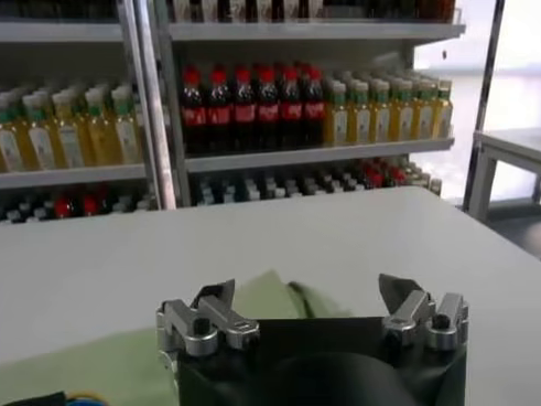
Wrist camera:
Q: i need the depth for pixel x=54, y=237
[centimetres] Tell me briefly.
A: Measured from the camera, pixel x=54, y=237 is 51.3 centimeters away.
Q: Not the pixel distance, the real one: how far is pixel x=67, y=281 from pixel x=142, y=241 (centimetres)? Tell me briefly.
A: distance from pixel x=67, y=281 to pixel x=142, y=241 is roughly 10.1 centimeters
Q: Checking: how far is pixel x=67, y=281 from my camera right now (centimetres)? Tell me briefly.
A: The image puts pixel x=67, y=281 at a depth of 41.4 centimeters.
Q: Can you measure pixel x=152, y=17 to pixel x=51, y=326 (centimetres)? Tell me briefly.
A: Going straight from pixel x=152, y=17 to pixel x=51, y=326 covers 78.7 centimeters.
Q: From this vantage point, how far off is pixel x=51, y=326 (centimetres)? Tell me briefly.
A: By my estimate, pixel x=51, y=326 is 34.7 centimeters from the camera.
